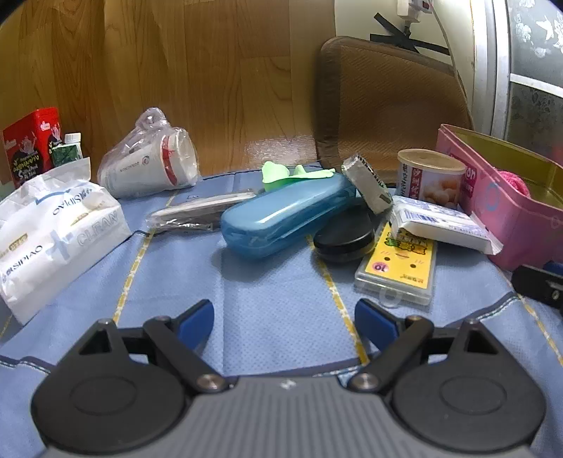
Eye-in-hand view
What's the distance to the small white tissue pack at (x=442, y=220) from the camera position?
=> 0.192 meters.
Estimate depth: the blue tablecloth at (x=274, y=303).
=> 0.164 meters.
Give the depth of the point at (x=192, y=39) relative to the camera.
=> 0.309 meters.
